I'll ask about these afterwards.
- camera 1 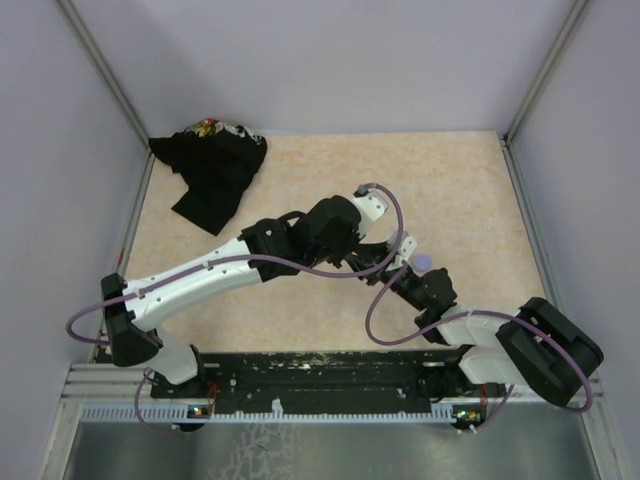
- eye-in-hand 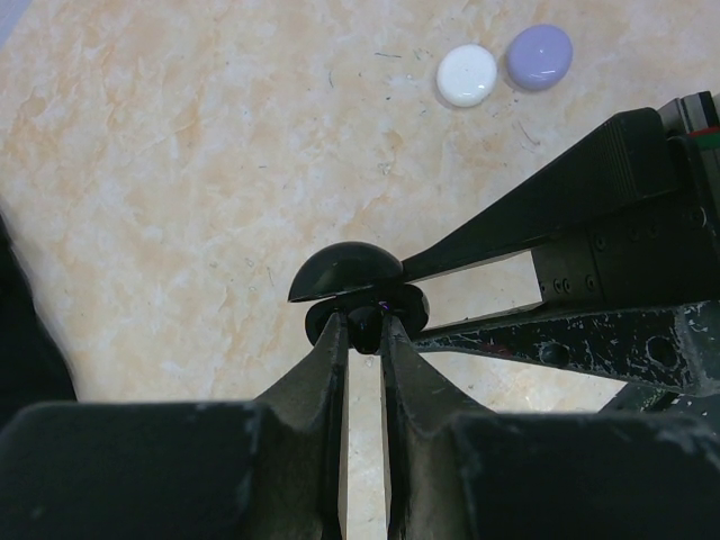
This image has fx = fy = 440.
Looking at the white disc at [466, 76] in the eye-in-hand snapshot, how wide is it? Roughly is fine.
5 centimeters.
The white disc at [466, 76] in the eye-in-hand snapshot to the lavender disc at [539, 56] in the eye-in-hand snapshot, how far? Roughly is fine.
6 centimeters.
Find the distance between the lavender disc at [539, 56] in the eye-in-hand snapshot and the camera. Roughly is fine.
34 centimeters.
